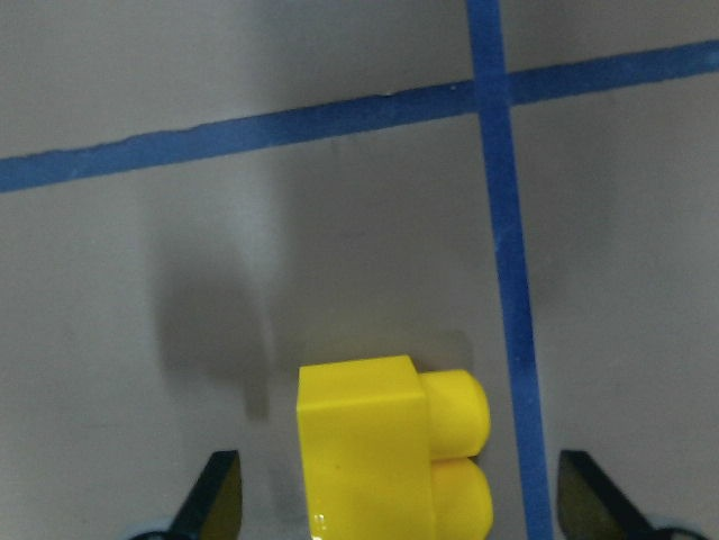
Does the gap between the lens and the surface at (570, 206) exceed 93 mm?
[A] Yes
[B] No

[A] Yes

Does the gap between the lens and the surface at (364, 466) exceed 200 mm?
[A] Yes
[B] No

[B] No

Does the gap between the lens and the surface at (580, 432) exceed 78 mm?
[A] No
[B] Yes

[B] Yes

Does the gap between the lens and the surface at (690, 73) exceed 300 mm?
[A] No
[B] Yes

[A] No

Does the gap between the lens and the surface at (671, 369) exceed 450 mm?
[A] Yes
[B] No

[B] No

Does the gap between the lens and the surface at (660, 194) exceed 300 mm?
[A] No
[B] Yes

[A] No

